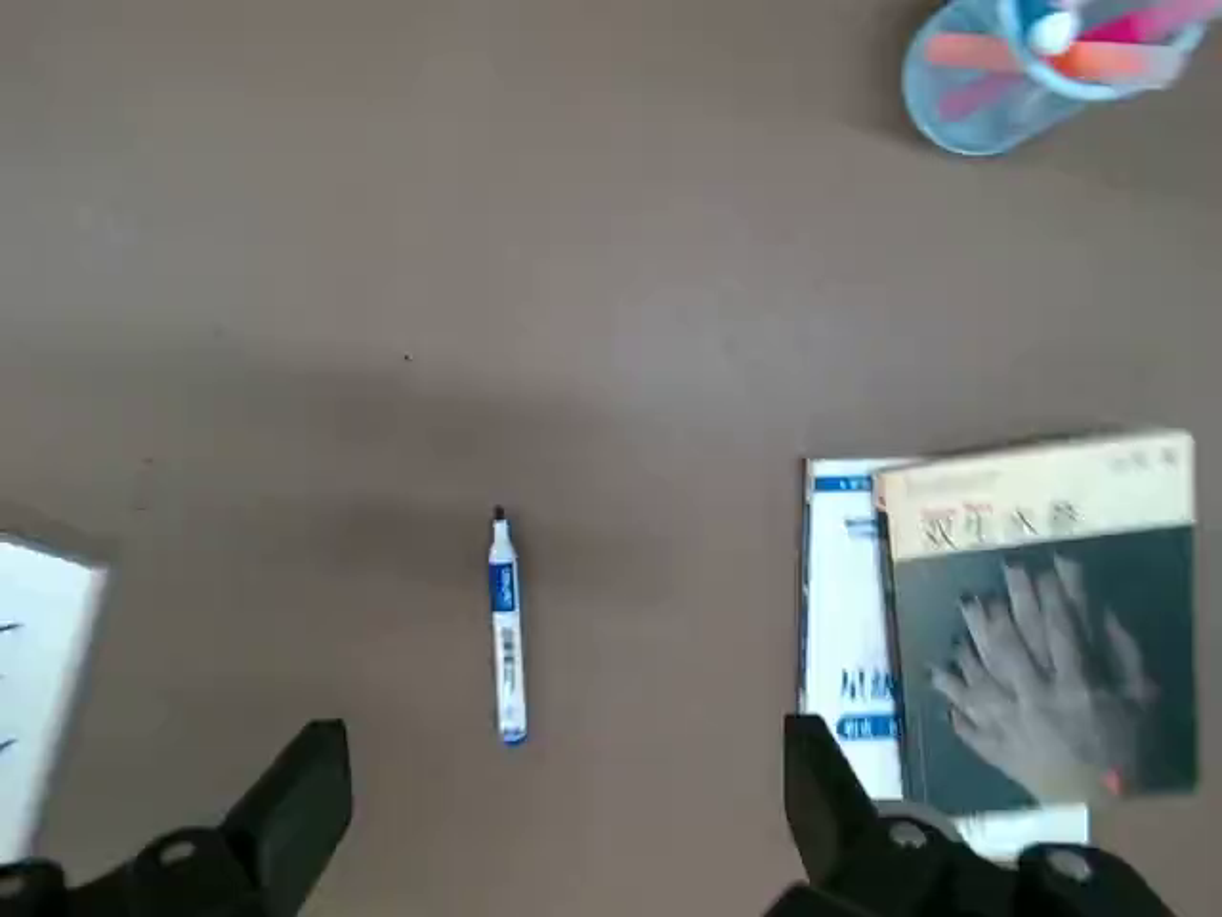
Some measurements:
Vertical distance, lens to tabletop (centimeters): 41.5
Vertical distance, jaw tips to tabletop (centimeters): 26.6
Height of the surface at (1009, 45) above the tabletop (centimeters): 9.0
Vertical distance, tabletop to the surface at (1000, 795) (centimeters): 1.8
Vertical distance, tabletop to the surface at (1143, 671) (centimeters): 2.6
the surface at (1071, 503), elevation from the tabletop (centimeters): 2.8
